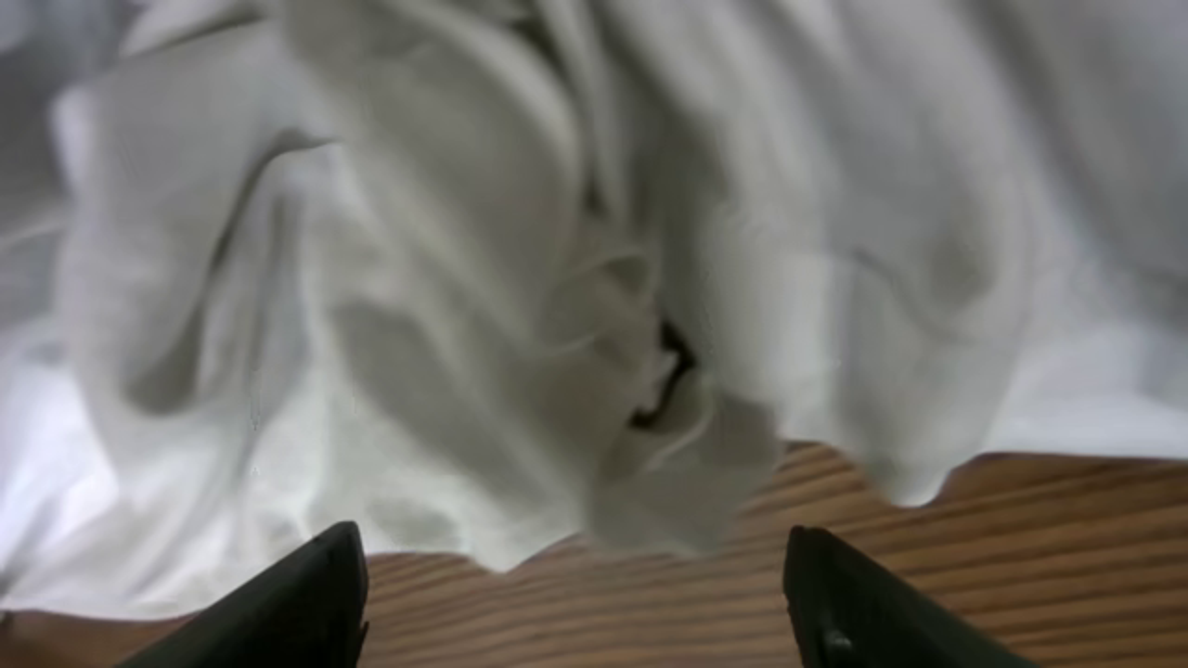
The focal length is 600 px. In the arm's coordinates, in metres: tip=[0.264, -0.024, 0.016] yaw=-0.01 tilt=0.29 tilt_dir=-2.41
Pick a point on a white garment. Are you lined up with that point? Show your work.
White garment: at (904, 223)
Where the gripper would land: (617, 438)
Gap right in the image ≈ 0.038 m
Gap up in the image ≈ 0.048 m
Image right, in the arm's axes = (cos(yaw), sin(yaw)) = (cos(-0.01), sin(-0.01)) = (1.000, -0.010)
Image up, in the arm's axes = (-sin(yaw), cos(yaw)) = (0.010, 1.000)
Move = gap right × image right + gap up × image up = 0.038 × (1.000, -0.010) + 0.048 × (0.010, 1.000) = (0.038, 0.048) m
Target = tip + move = (0.264, -0.024) + (0.038, 0.048) = (0.302, 0.024) m
Distance to move = √(0.038² + 0.048²) = 0.061 m
Lined up (within 0.02 m)? 0.061 ≥ 0.02, so no
